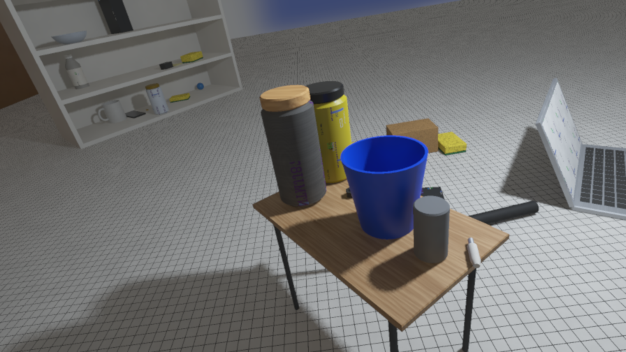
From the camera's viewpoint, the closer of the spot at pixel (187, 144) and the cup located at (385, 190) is the cup located at (385, 190).
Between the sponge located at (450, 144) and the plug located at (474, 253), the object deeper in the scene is the sponge.
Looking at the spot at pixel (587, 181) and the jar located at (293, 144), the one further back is the spot at pixel (587, 181).
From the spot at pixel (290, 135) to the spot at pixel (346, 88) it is 138.9 cm.
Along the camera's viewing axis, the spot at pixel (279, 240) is 51.0 cm out.
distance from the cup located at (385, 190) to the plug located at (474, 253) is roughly 10.5 cm
